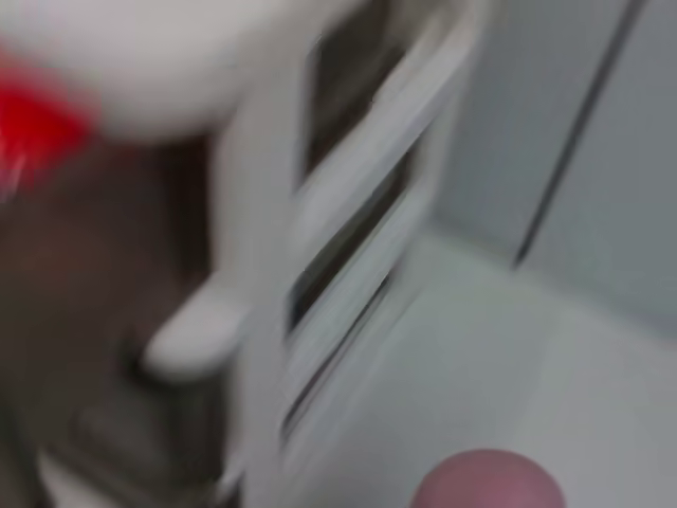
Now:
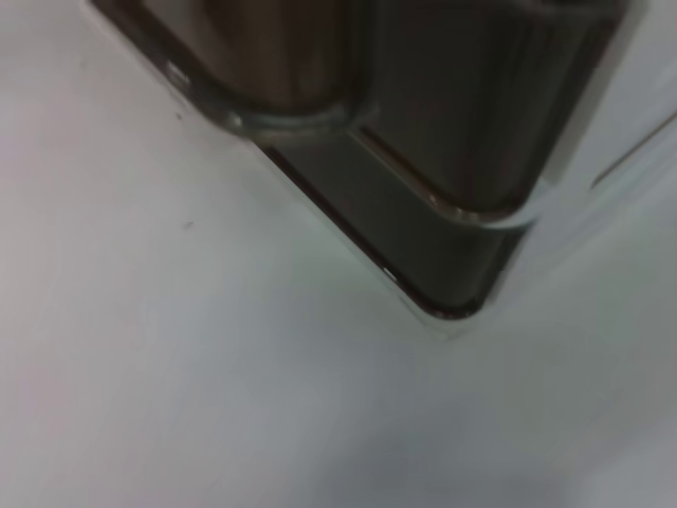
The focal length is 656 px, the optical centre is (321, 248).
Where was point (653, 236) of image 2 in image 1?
[379, 404]
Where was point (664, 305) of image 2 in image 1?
[399, 457]
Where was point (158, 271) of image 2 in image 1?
out of view
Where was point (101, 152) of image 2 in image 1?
out of view
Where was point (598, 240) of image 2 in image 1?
[340, 419]
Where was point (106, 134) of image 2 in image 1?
out of view
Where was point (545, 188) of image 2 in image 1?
[247, 427]
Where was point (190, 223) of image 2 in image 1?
out of view
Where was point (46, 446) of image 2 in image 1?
out of view
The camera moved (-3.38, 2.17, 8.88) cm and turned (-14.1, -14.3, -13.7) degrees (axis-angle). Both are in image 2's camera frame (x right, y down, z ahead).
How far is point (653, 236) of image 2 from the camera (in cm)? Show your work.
Same point in image 1: (379, 404)
Lens distortion: small
Without the rotation = (379, 404) rotated by (14.1, 14.3, 13.7) degrees = (525, 273)
Parallax in x = 525 - 653 = -128 px
Pixels from centre = 525 - 321 = 204 px
Depth = (focal length · move right - pixels from centre · move ahead) / parallax = (656 · (-3.38) - 204 · 8.88) / (-128) = (-2217.28 - 1811.52) / (-128) = -4028.8 / (-128) = 31.5 cm
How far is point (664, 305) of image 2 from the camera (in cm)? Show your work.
Same point in image 1: (399, 457)
Lens distortion: small
Without the rotation = (399, 457) rotated by (14.1, 14.3, 13.7) degrees = (530, 328)
Parallax in x = 530 - 664 = -134 px
Pixels from centre = 530 - 321 = 209 px
Depth = (focal length · move right - pixels from centre · move ahead) / parallax = (656 · (-3.38) - 209 · 8.88) / (-134) = (-2217.28 - 1855.92) / (-134) = -4073.2 / (-134) = 30.4 cm
